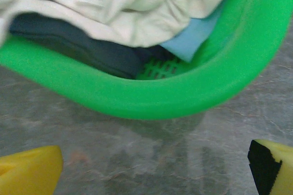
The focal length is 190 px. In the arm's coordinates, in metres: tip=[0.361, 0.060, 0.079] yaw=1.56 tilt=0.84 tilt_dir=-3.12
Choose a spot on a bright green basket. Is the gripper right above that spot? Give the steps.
Bright green basket: at (159, 101)
Going straight down, the gripper lands at: (158, 152)
Offset right in the image ≈ 0.004 m
Offset up in the image ≈ 0.017 m
Image right, in the arm's axes = (cos(yaw), sin(yaw)) = (cos(1.56), sin(1.56)) = (0.011, 1.000)
Image up, in the arm's axes = (-sin(yaw), cos(yaw)) = (-1.000, 0.011)
Move = offset right × image right + offset up × image up = 0.004 × (0.011, 1.000) + 0.017 × (-1.000, 0.011) = (-0.017, 0.004) m
Goal = tip + move = (0.361, 0.060) + (-0.017, 0.004) = (0.344, 0.064) m
Distance to move = √((-0.017)² + 0.004²) = 0.017 m
Lined up (within 0.02 m)? 0.017 < 0.02, so yes
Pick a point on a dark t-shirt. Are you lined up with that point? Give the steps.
Dark t-shirt: at (86, 50)
Going straight down, the gripper lands at: (158, 152)
Offset right in the image ≈ -0.035 m
Offset up in the image ≈ 0.050 m
Image right, in the arm's axes = (cos(yaw), sin(yaw)) = (cos(1.56), sin(1.56)) = (0.011, 1.000)
Image up, in the arm's axes = (-sin(yaw), cos(yaw)) = (-1.000, 0.011)
Move = offset right × image right + offset up × image up = -0.035 × (0.011, 1.000) + 0.050 × (-1.000, 0.011) = (-0.050, -0.034) m
Goal = tip + move = (0.361, 0.060) + (-0.050, -0.034) = (0.311, 0.026) m
Distance to move = √((-0.050)² + (-0.034)²) = 0.060 m
Lined up (within 0.02 m)? 0.060 ≥ 0.02, so no
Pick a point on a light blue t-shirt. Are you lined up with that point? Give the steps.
Light blue t-shirt: at (193, 36)
Going straight down, the gripper lands at: (158, 152)
Offset right in the image ≈ 0.033 m
Offset up in the image ≈ 0.096 m
Image right, in the arm's axes = (cos(yaw), sin(yaw)) = (cos(1.56), sin(1.56)) = (0.011, 1.000)
Image up, in the arm's axes = (-sin(yaw), cos(yaw)) = (-1.000, 0.011)
Move = offset right × image right + offset up × image up = 0.033 × (0.011, 1.000) + 0.096 × (-1.000, 0.011) = (-0.096, 0.034) m
Goal = tip + move = (0.361, 0.060) + (-0.096, 0.034) = (0.265, 0.094) m
Distance to move = √((-0.096)² + 0.034²) = 0.102 m
Lined up (within 0.02 m)? 0.102 ≥ 0.02, so no
